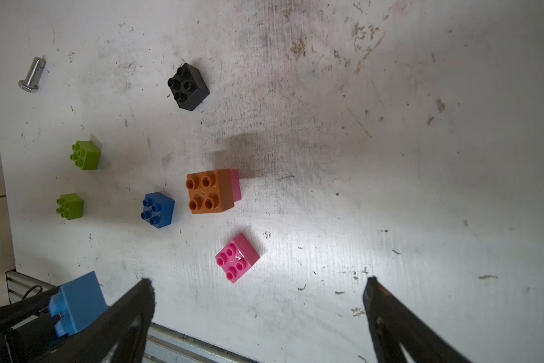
The remaining forward travel before the fingers are even with the orange lego brick at (208, 185) is 78 mm.
The horizontal and vertical correction to target the orange lego brick at (208, 185) is 41 mm to the left and 10 mm up.
In the pointing direction, the distance still to close between the jaws and the pink brick at (238, 256) is 85 mm.
The side-to-side move that centers the gripper on the pink brick at (238, 256) is 21 mm to the left.
